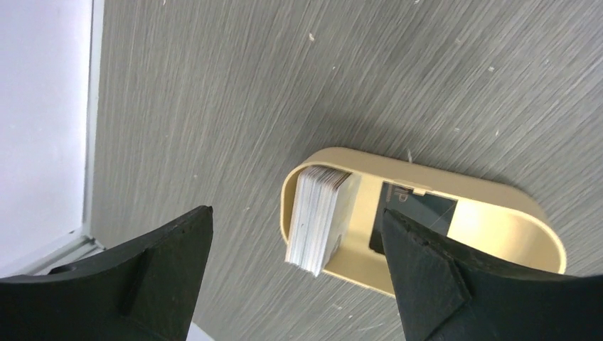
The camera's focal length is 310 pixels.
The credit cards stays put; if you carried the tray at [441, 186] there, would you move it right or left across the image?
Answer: left
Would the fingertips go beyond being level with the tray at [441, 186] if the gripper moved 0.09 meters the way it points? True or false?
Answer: true
